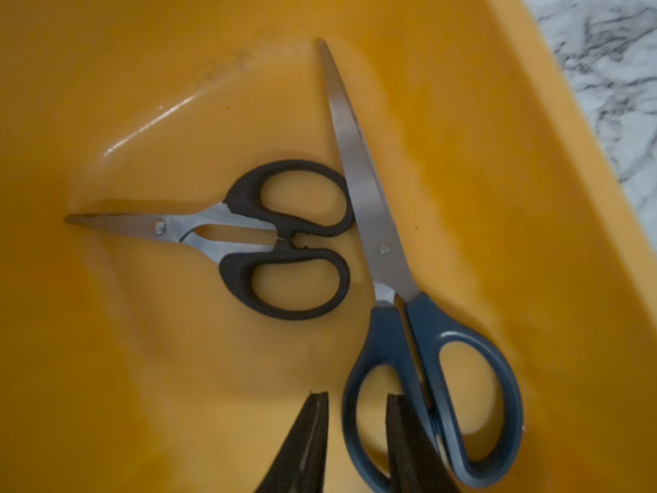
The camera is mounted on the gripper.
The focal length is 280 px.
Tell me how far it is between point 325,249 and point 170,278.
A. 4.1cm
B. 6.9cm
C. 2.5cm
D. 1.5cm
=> B
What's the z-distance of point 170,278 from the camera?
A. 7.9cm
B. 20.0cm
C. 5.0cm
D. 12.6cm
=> D
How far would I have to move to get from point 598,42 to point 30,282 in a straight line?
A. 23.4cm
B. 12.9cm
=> A
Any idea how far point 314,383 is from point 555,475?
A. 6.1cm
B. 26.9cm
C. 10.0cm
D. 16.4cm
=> C
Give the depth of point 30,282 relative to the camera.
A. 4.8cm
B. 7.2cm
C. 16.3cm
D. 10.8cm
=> D
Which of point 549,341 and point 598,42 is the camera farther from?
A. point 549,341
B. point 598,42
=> B
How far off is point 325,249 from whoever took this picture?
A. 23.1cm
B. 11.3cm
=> B
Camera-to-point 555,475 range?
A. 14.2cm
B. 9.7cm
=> B
